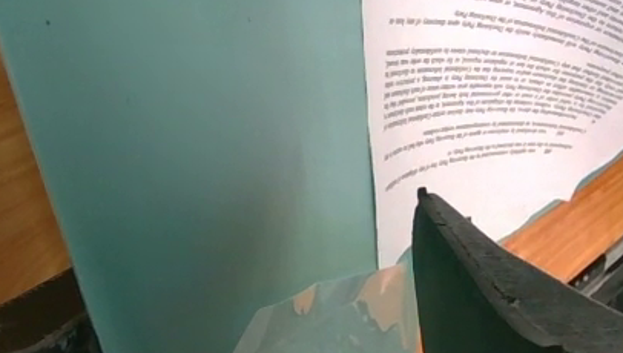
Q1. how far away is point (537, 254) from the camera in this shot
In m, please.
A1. 0.430

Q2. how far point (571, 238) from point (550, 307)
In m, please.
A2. 0.394

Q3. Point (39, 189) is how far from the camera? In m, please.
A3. 0.225

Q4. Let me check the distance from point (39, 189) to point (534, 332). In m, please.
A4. 0.190

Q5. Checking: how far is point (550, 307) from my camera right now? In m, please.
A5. 0.085

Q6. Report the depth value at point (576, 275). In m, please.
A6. 0.472

